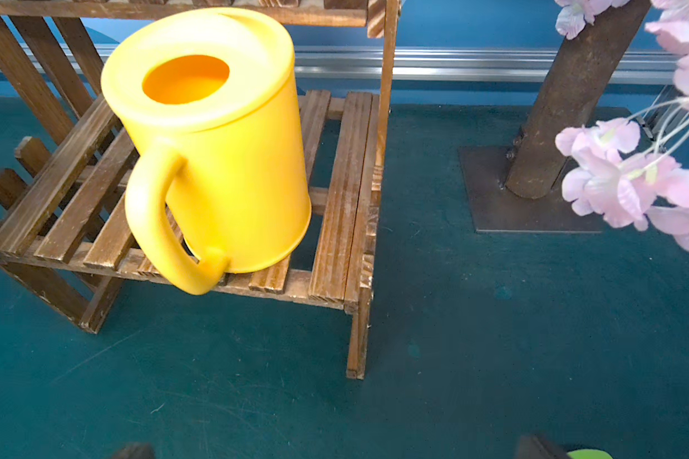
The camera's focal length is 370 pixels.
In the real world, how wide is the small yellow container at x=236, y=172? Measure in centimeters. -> Approximately 8.6 cm.
